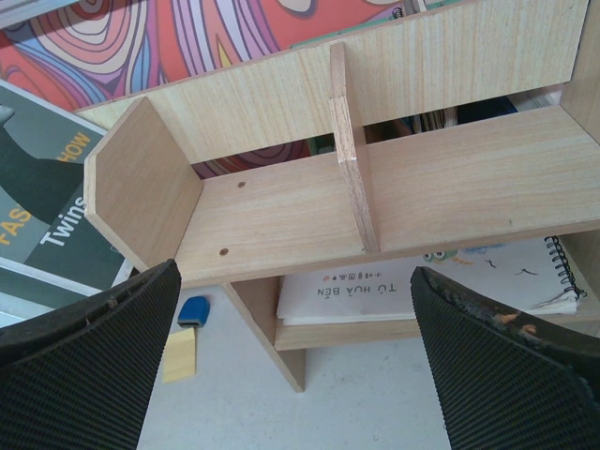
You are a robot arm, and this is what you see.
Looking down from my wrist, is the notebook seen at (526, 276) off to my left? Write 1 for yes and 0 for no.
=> 0
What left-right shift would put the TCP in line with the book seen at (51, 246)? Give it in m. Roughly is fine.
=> left by 0.19 m
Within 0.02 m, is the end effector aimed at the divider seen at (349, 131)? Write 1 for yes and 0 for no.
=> 0
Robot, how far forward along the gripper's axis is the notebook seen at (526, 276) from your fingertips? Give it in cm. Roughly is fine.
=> approx. 11 cm
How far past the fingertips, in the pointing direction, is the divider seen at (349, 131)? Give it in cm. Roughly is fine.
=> approx. 11 cm
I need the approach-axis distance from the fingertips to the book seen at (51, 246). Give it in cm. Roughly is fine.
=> approx. 8 cm
